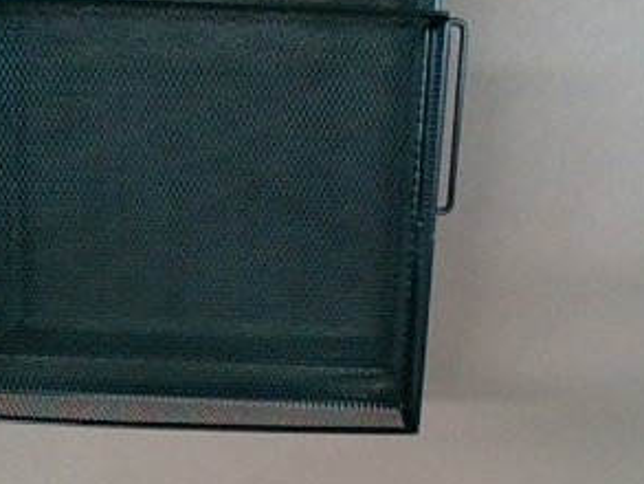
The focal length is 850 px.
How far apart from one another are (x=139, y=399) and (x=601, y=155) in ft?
1.055

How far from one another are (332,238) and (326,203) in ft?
0.075

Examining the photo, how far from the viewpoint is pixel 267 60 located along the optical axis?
51.9 centimetres

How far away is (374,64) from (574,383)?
0.249 m

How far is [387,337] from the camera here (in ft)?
1.740

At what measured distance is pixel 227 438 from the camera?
0.569 metres

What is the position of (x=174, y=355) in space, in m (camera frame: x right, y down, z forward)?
(-0.094, 0.072, 0.535)

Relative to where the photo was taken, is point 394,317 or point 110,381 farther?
point 394,317

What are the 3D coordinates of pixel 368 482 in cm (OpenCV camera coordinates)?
(3.1, 16.6, 57.8)

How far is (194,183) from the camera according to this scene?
53.4cm

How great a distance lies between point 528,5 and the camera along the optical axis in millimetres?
526

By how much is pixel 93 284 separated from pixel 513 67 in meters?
0.296

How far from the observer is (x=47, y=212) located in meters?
0.532

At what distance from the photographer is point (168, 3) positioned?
0.389 m

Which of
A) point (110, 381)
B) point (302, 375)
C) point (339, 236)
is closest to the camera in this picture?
point (110, 381)

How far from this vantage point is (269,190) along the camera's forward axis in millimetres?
535

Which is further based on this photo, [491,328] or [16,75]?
[491,328]
